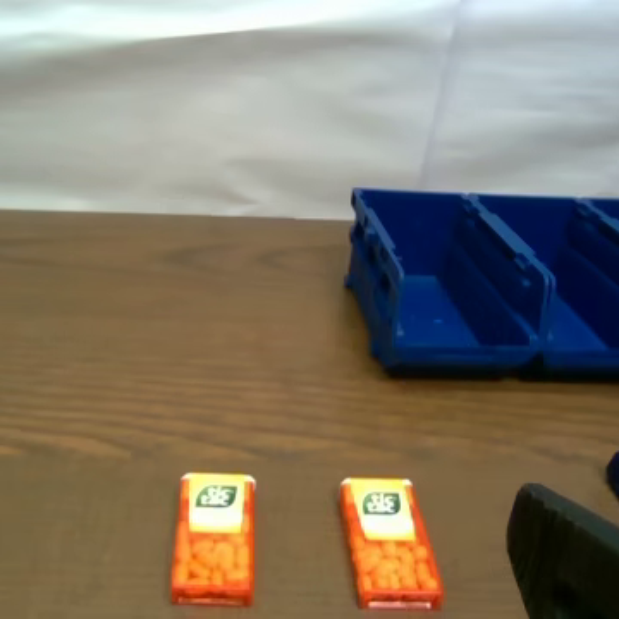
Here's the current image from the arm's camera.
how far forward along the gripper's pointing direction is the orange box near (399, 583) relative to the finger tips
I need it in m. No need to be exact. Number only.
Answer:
0.10
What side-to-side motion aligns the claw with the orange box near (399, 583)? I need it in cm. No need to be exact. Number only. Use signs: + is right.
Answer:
7
